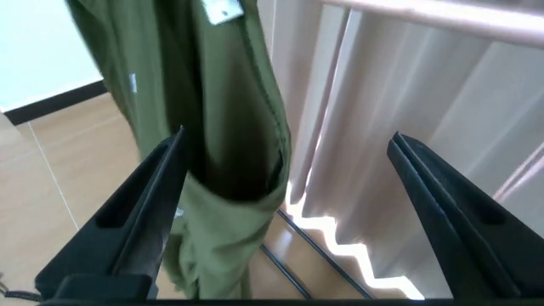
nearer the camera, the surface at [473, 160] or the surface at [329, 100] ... surface at [473, 160]
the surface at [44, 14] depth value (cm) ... 131
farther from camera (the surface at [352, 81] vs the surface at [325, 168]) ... surface at [325, 168]
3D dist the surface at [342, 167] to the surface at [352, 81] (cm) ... 31
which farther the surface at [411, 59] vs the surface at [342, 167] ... surface at [342, 167]
